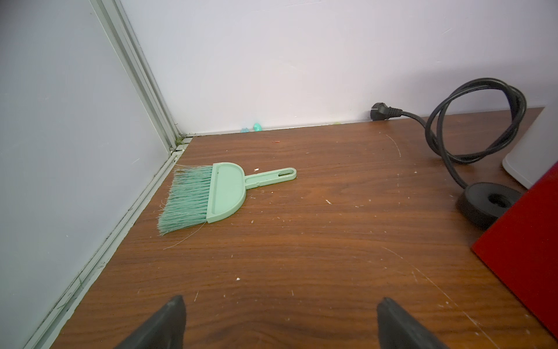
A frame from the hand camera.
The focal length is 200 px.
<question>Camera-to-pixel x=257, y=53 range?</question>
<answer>38.4 cm</answer>
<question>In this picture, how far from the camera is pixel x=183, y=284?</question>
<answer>20.0 cm</answer>
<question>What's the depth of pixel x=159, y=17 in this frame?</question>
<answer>35.4 cm</answer>
